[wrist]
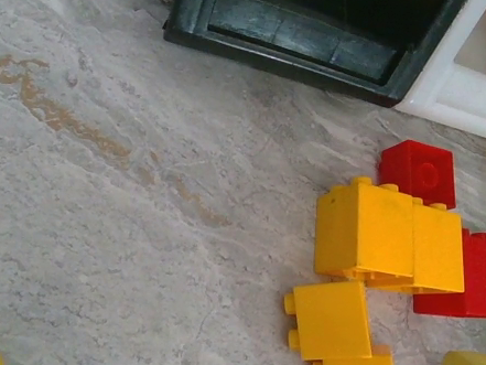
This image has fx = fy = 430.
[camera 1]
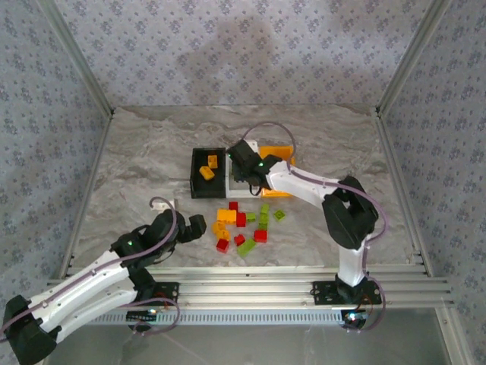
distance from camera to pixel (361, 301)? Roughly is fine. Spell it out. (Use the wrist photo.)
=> Seven inches.
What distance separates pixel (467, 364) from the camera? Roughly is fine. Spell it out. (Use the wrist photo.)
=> Three inches.
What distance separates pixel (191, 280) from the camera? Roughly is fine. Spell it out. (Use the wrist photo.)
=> Seven inches.
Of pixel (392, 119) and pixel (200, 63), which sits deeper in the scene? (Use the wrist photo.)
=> Pixel (392, 119).
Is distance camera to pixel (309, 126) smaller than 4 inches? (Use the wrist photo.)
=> No.
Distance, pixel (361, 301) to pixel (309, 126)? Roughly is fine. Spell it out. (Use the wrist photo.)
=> Four inches.
